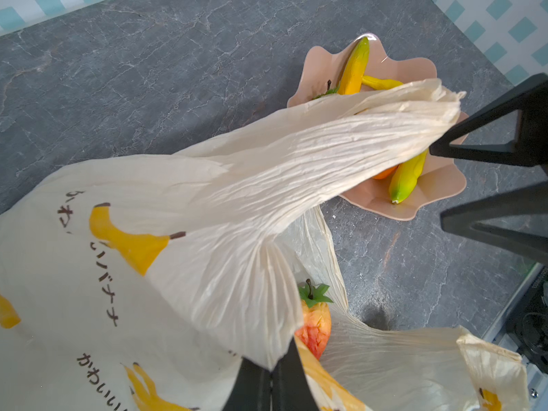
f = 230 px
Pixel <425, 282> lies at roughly 0.321 m from the camera.
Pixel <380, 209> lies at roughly 0.279 m from the camera.
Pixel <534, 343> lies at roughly 0.313 m from the camera.
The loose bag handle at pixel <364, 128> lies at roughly 0.107 m from the camera.
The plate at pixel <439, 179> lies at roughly 0.307 m from the camera.
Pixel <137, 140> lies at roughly 0.305 m from the camera.
